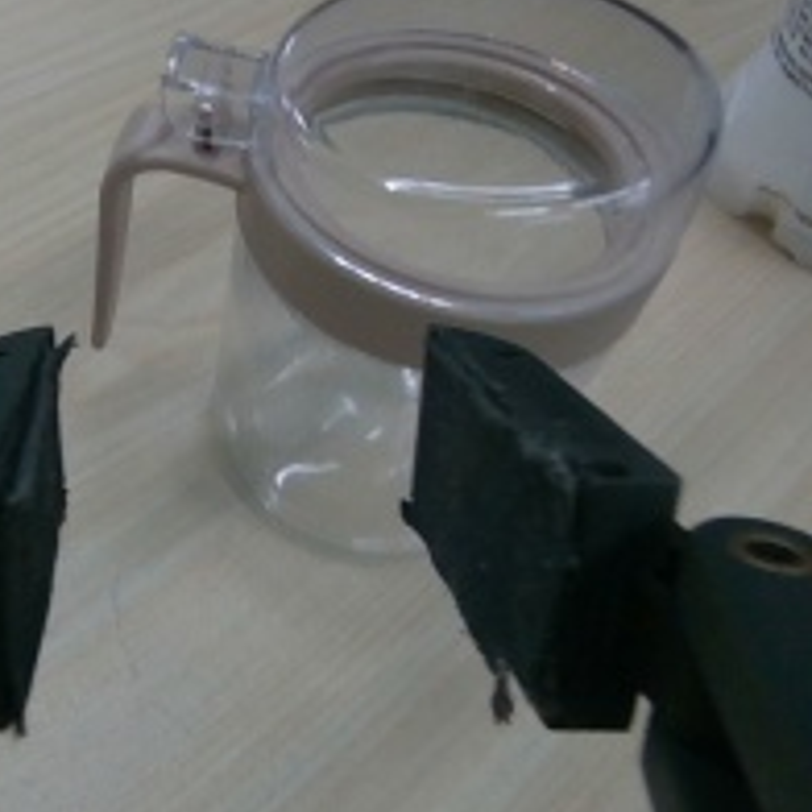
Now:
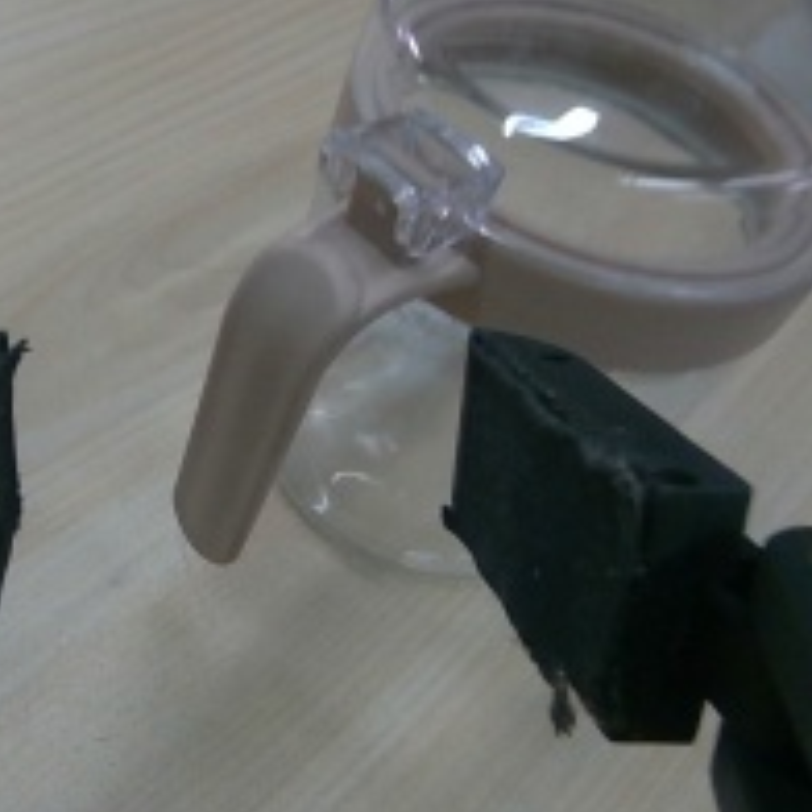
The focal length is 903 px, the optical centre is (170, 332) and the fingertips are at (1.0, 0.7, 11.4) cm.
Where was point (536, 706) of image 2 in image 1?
[479, 694]
